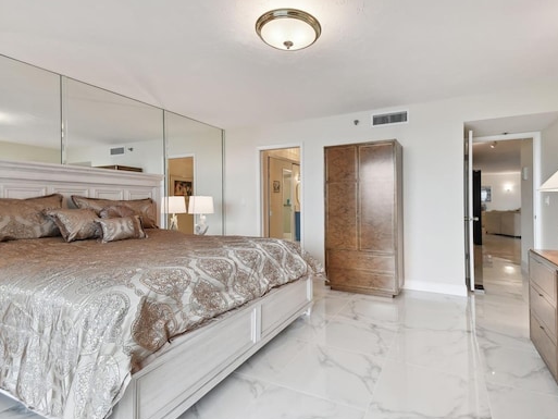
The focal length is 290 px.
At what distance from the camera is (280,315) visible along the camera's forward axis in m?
2.45

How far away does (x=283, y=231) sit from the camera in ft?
23.9

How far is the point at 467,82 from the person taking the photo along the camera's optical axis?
2.93m

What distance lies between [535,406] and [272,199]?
16.3 feet

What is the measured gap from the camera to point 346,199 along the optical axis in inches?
144

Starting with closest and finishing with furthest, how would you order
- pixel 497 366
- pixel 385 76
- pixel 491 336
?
pixel 497 366
pixel 491 336
pixel 385 76

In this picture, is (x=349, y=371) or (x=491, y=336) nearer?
(x=349, y=371)

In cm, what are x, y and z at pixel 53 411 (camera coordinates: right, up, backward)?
(-97, -88, -138)

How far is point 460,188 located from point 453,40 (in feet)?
6.13

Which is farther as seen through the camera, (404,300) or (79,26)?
(404,300)

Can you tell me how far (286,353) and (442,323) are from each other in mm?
1554

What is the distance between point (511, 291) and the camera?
3.50 metres

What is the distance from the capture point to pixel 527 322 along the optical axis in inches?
101

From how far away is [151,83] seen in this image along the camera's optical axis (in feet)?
10.9

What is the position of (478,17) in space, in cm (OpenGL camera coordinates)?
(142, 136, -190)

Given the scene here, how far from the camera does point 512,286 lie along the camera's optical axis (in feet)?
12.0

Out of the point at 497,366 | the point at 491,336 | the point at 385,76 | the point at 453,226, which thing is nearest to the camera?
the point at 497,366

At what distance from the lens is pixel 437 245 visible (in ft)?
11.8

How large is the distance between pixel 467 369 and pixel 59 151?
13.5 feet

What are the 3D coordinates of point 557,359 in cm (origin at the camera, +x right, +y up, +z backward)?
(167, -90, -159)

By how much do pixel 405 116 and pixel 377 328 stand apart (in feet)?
8.87

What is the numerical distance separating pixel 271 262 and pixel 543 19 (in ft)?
8.78

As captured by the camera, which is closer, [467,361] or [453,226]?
[467,361]
